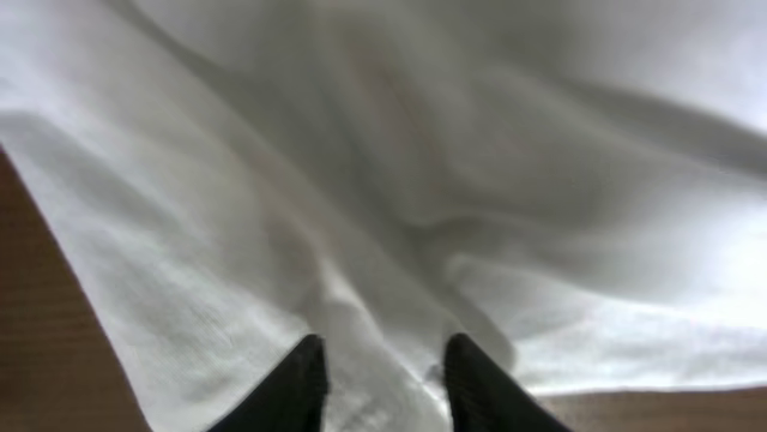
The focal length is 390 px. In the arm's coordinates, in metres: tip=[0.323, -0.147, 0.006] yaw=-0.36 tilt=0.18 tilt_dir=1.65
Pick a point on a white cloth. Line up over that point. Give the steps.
White cloth: pixel (381, 174)
Going straight down, the gripper lands at: (389, 311)
Error right in the picture ≈ -0.003 m
Error up in the picture ≈ 0.041 m
Picture right, in the arm's axes = (cos(yaw), sin(yaw)) = (cos(-0.36), sin(-0.36)) = (0.936, -0.352)
Picture up, in the arm's axes = (-sin(yaw), cos(yaw)) = (0.352, 0.936)
Move = error right · picture right + error up · picture up = -0.003 · (0.936, -0.352) + 0.041 · (0.352, 0.936) = (0.012, 0.039) m
New position = tip + move = (0.323, -0.147) + (0.012, 0.039) = (0.335, -0.108) m
Distance to move = √(0.012² + 0.039²) = 0.041 m
Lined up already (within 0.02 m)? 0.041 ≥ 0.02, so no
